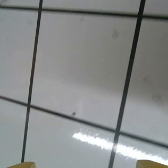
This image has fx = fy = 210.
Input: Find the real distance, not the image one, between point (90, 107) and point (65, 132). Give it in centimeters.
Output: roughly 3.8 cm
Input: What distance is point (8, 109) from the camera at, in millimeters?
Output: roughly 238 mm
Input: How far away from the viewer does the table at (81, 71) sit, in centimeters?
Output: roughly 19.7 cm
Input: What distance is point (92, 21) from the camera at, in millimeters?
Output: roughly 190 mm
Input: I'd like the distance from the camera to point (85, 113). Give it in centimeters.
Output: roughly 19.8 cm
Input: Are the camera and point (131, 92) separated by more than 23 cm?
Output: no
